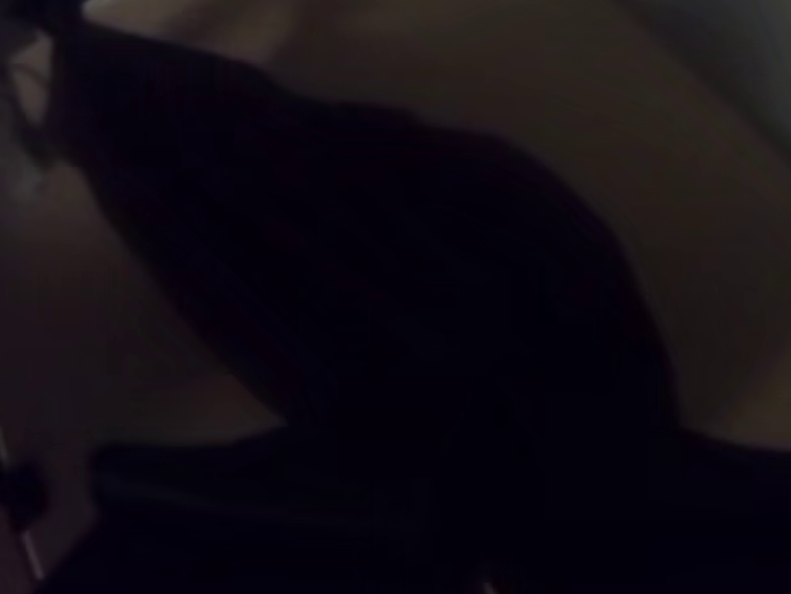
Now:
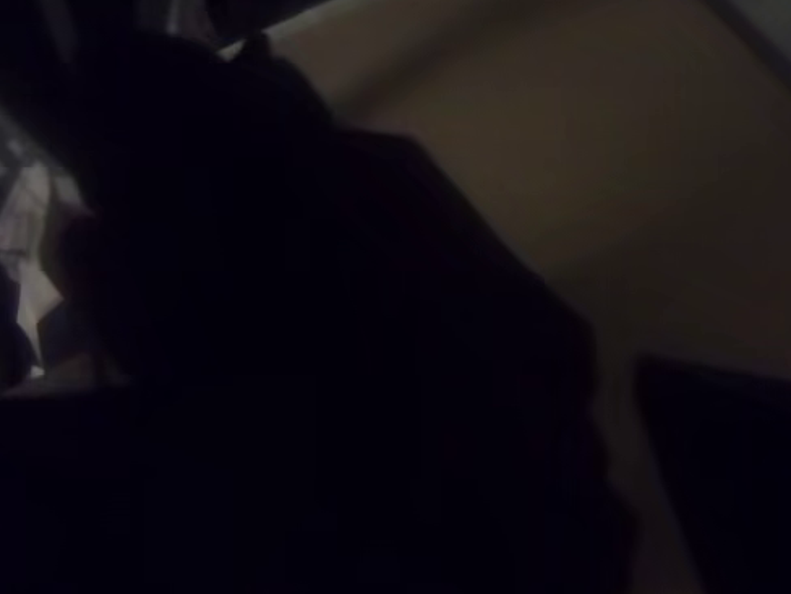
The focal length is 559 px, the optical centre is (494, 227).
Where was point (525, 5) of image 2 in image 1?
out of view
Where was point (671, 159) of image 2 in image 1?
[473, 32]
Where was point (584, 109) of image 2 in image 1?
[396, 4]
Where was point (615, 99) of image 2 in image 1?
out of view
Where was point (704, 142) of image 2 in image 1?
[503, 18]
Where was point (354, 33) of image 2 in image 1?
out of view
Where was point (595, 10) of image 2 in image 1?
out of view
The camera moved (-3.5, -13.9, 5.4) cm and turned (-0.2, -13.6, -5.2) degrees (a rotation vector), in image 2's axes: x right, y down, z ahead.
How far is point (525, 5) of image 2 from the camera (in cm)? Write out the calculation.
Same point in image 1: out of view, so can't triangulate
Depth by eye ≈ 63.1 cm
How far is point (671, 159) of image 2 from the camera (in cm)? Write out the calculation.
Same point in image 1: (473, 32)
Lens distortion: too large to triangulate
Depth by eye ≈ 49.6 cm
